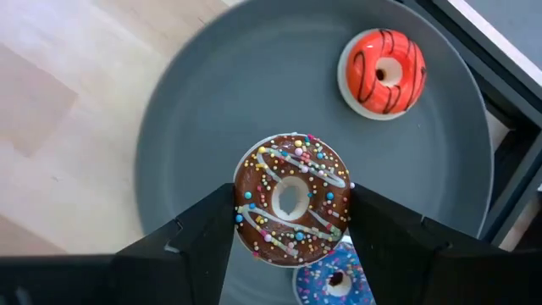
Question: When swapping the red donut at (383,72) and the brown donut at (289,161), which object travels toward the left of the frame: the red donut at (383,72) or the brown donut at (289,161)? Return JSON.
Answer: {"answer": "the red donut"}

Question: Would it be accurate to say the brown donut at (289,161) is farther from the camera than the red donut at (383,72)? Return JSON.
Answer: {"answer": "no"}

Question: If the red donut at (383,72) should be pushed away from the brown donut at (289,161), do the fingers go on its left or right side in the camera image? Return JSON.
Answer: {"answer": "left"}

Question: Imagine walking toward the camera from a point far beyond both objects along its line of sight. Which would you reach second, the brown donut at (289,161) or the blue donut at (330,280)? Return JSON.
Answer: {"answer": "the brown donut"}

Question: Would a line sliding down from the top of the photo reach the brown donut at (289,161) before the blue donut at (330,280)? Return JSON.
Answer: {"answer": "yes"}

